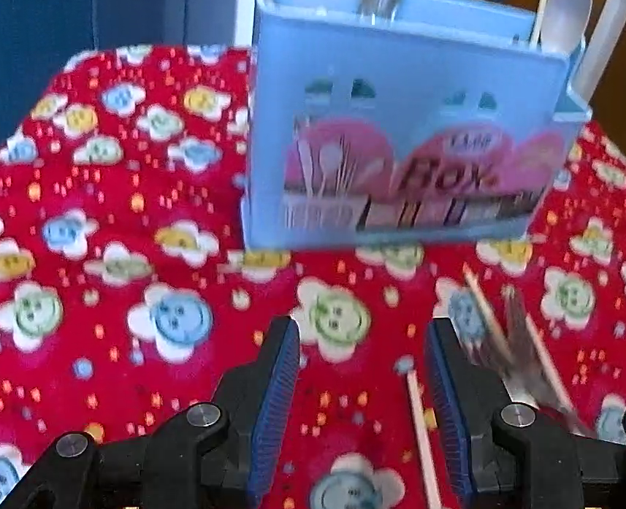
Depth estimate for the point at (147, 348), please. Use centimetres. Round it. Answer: Around 19 centimetres
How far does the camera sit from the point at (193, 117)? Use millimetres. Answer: Around 341 millimetres
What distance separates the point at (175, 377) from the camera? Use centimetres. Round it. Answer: Around 19 centimetres
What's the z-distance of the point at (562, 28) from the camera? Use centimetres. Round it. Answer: Around 22 centimetres
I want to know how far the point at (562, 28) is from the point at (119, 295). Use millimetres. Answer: Around 288 millimetres
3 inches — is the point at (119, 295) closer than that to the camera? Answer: No
